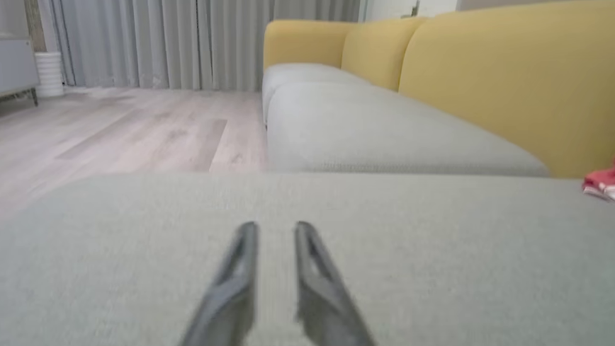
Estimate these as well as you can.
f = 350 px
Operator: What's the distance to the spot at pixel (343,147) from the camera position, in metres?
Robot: About 0.72 m.
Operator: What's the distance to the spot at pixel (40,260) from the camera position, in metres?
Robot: About 0.26 m.
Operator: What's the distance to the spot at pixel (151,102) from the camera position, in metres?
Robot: About 2.80 m.
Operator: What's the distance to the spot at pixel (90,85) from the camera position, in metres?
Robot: About 3.37 m.
